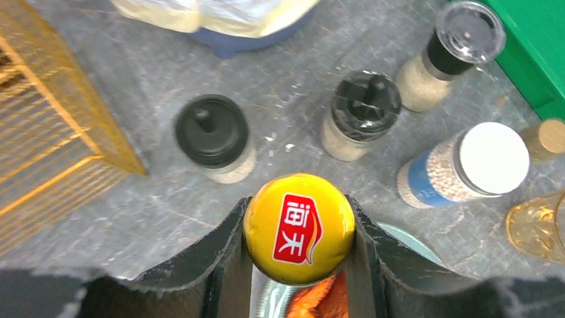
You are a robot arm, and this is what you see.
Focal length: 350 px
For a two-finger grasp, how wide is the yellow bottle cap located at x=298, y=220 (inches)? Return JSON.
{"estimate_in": 1.3}
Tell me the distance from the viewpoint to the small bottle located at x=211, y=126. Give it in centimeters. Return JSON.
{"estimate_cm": 28.7}
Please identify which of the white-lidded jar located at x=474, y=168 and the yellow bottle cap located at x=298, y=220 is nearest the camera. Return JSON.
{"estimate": "yellow bottle cap"}
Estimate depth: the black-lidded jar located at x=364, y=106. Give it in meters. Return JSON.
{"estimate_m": 0.305}
